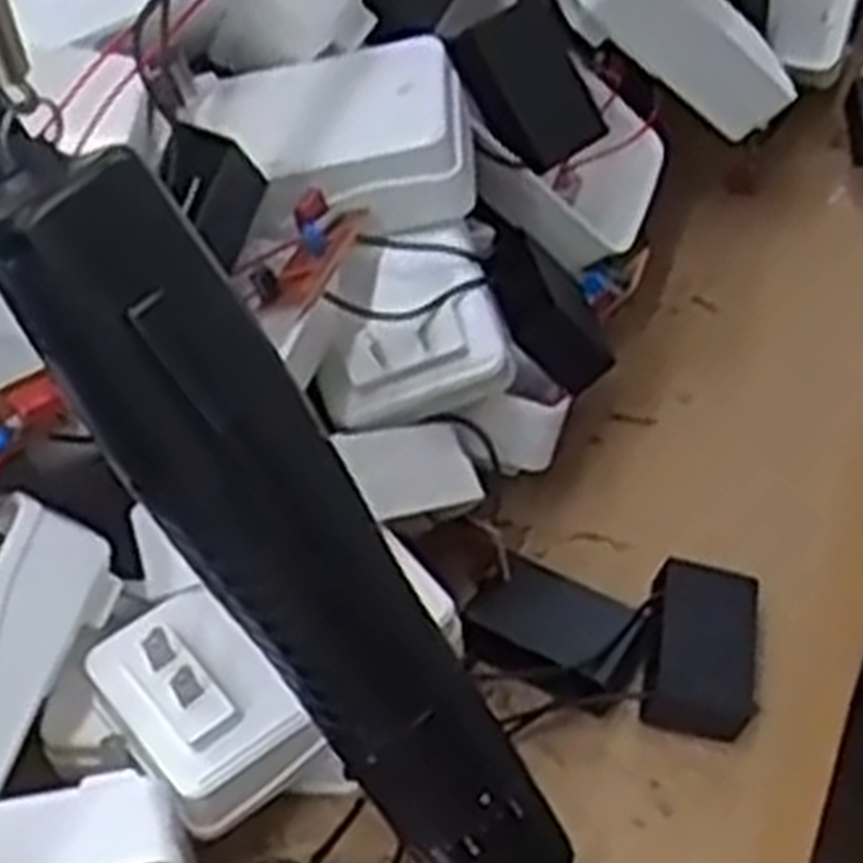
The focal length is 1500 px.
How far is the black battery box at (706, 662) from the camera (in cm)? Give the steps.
Opposite edges: (715, 567), (698, 737)
Real span ≈ 5.0 cm
Apparent span = sqrt((715 - 698)^2 + (737 - 567)^2) = 171 px
Distance = focal length * real span / apparent span = 1500 * 5.0 / 171 = 43.9 cm
